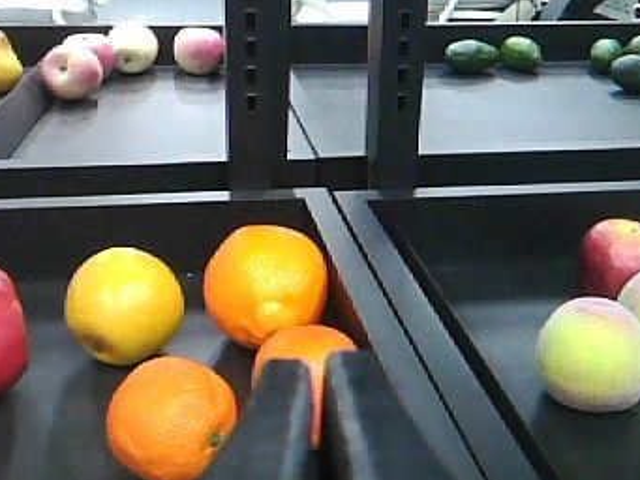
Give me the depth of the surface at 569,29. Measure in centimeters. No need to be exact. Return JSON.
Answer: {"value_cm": 163}
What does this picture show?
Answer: A gripper reaches toward fruit in dark trays on a shelf, with more produce on a shelf behind.
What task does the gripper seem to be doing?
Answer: Picking up or placing fruit
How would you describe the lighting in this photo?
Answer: Bright and fairly even
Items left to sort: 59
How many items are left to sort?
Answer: 59 items
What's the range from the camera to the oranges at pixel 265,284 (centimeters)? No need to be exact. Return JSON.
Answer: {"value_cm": 66}
